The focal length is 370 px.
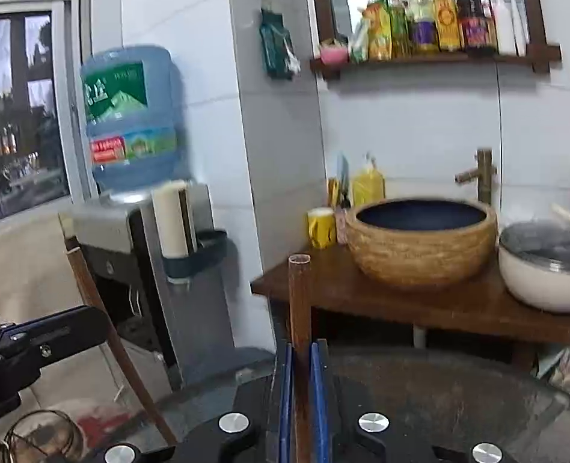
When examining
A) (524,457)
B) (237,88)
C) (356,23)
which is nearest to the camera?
(524,457)

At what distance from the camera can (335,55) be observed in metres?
1.037

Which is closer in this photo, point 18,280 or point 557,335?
point 557,335

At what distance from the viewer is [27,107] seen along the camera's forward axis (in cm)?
90.3

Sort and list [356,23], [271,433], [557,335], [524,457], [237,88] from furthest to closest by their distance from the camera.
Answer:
[356,23]
[237,88]
[557,335]
[524,457]
[271,433]

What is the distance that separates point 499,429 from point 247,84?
92.6cm

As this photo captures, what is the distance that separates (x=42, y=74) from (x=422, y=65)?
1.189 metres

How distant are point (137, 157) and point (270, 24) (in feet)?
1.683

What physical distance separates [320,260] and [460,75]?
70.2 centimetres

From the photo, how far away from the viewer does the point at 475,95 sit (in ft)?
3.061

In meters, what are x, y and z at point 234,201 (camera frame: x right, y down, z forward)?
(-0.137, -0.084, 1.008)

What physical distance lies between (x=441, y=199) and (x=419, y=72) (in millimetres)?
399

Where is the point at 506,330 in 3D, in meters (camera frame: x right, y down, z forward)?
(0.442, 0.192, 0.625)

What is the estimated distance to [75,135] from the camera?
102.7 centimetres

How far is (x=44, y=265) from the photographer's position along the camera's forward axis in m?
0.944

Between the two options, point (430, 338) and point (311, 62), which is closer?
point (430, 338)

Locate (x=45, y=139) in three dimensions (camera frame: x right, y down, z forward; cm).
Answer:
(-76.0, -30.3, 97.2)

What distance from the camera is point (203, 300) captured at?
3.503 feet

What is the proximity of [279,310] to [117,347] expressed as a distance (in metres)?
0.935

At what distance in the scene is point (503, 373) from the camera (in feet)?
1.608

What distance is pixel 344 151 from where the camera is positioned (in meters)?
1.224

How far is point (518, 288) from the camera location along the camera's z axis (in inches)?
25.44
